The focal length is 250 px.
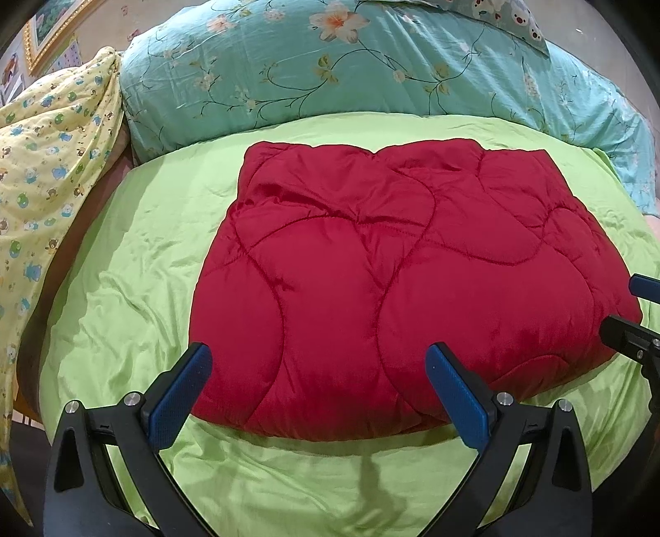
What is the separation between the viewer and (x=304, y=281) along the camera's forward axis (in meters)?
0.175

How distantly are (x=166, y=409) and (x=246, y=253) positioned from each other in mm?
152

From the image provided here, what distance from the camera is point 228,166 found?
446 millimetres

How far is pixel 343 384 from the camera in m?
0.139

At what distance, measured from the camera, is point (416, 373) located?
0.133 m

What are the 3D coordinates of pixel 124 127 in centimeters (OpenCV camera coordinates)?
(-51.4, -38.0, 44.4)

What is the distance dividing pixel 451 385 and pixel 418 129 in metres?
0.529

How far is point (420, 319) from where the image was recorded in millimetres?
147

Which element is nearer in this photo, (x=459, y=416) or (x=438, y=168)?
(x=459, y=416)

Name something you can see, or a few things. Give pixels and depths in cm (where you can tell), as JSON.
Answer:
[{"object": "teal floral duvet", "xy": [350, 70], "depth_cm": 41.0}, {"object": "lime green bed sheet", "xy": [136, 288], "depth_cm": 30.8}, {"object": "red quilted garment", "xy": [395, 280], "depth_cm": 16.6}, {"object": "yellow printed blanket", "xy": [45, 165]}]

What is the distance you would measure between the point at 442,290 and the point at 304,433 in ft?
0.439

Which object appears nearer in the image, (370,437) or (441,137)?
(370,437)

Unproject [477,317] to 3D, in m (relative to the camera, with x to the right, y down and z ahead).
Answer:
(0.101, 0.029, 0.138)

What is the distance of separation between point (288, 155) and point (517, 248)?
0.244 meters

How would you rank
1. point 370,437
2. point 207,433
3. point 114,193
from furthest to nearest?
point 114,193
point 207,433
point 370,437

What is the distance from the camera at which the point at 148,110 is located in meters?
0.435

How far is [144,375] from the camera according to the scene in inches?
8.76

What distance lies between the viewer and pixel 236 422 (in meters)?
0.156
